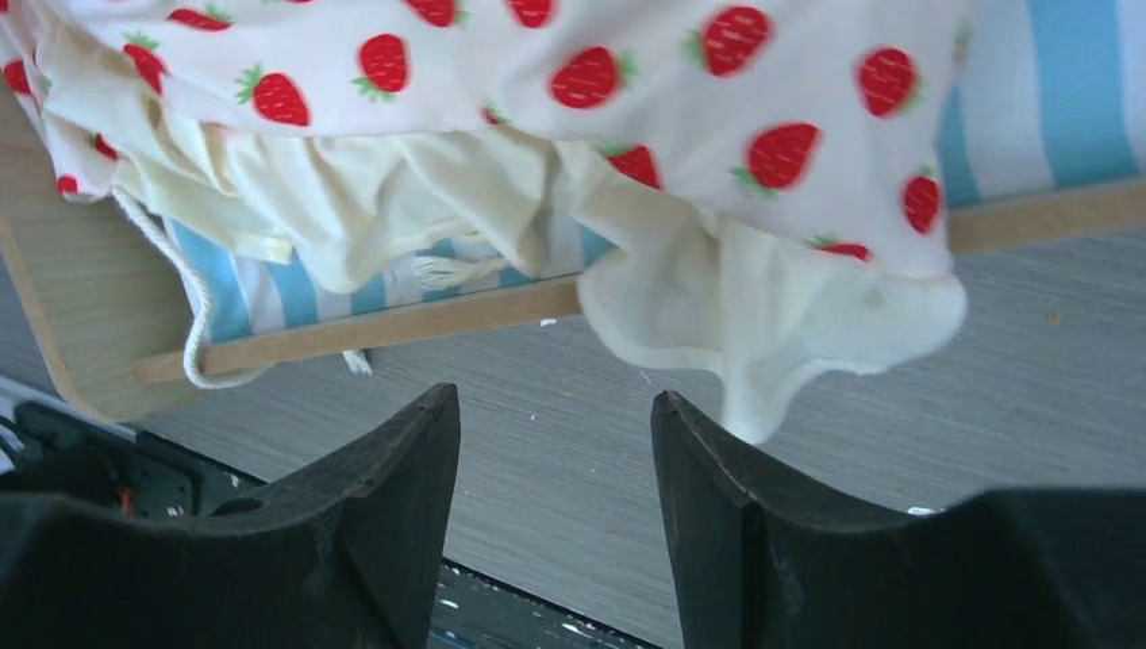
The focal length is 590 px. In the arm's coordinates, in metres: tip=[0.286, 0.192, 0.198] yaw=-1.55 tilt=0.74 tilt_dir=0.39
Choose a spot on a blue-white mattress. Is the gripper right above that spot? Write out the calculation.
Blue-white mattress: pixel (1043, 122)
Going straight down, the gripper lands at: (604, 356)
Offset right in the image ≈ 0.125 m
Offset up in the image ≈ 0.072 m
Image right, in the arm's axes = (cos(yaw), sin(yaw)) = (cos(-1.55), sin(-1.55)) = (0.021, -1.000)
Image up, in the arm's axes = (-sin(yaw), cos(yaw)) = (1.000, 0.021)
Move = offset right * image right + offset up * image up = 0.125 * (0.021, -1.000) + 0.072 * (1.000, 0.021) = (0.075, -0.123) m
New position = tip + move = (0.286, 0.192) + (0.075, -0.123) = (0.361, 0.069) m
Distance to move = sqrt(0.075^2 + (-0.123)^2) = 0.144 m
Lined up (within 0.02 m)? 0.144 >= 0.02, so no
